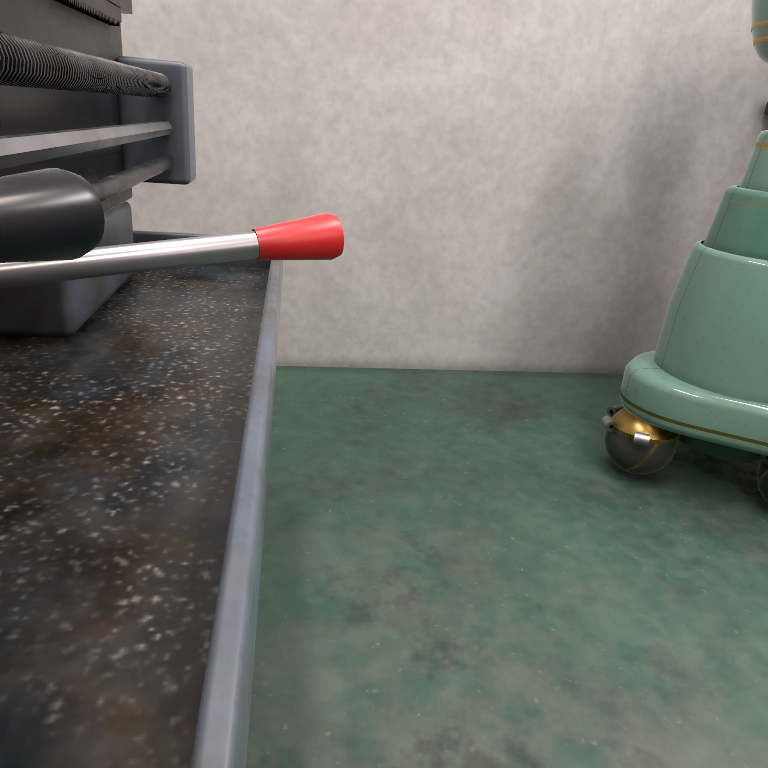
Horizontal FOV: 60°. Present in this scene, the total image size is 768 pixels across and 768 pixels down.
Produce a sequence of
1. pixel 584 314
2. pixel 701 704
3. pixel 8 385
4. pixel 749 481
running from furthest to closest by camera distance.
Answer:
pixel 584 314 → pixel 749 481 → pixel 701 704 → pixel 8 385

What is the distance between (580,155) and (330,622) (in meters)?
1.512

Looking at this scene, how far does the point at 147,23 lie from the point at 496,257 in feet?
3.695

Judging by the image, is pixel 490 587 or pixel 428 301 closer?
pixel 490 587

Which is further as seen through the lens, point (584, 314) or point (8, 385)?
point (584, 314)

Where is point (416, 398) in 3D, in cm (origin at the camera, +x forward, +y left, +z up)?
(189.3, -9.3, -4.2)

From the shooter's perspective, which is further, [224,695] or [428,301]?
[428,301]

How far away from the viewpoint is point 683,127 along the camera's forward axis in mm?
1926

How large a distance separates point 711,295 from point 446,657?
903 millimetres

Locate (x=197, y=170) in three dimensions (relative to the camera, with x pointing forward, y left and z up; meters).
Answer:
(1.809, 0.510, 0.584)

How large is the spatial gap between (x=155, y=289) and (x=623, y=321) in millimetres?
1630

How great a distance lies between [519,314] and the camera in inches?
82.16

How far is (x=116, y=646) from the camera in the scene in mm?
327

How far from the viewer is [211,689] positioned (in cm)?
24.6

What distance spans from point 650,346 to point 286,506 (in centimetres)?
142.5

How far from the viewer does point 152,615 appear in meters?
0.348

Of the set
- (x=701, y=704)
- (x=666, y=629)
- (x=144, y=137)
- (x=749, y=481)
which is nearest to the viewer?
(x=144, y=137)

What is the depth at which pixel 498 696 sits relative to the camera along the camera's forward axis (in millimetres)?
928

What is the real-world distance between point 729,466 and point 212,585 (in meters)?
1.586

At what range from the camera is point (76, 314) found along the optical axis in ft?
2.404

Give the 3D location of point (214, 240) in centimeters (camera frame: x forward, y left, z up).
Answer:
(32.7, 8.4, 7.1)

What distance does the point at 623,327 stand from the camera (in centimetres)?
214.9

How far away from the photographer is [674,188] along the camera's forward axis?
6.538ft
